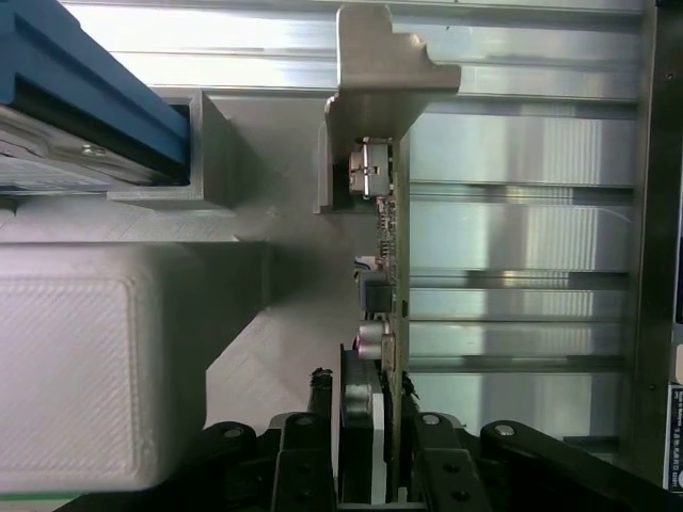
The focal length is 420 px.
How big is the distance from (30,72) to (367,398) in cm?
10.3

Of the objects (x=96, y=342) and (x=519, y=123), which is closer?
(x=96, y=342)

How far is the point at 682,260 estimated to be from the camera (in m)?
0.177

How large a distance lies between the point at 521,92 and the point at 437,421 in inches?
6.09

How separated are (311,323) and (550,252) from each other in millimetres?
115

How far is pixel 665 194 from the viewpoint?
17.6 cm

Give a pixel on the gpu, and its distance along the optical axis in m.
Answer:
(394,257), 0.118 m

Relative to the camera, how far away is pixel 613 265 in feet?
0.640

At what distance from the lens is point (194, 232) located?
18.4cm

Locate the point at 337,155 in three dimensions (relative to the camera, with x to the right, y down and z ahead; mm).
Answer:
(-1, -34, 134)

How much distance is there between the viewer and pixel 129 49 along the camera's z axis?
185 mm

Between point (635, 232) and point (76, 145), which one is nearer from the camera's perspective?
point (76, 145)

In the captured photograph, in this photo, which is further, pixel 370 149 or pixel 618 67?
pixel 618 67

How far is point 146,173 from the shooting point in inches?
5.09

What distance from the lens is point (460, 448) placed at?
0.093 metres

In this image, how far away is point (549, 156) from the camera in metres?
0.192

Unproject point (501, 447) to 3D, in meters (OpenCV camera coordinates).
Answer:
(0.037, 0.043, 0.096)

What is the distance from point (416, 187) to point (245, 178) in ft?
0.251
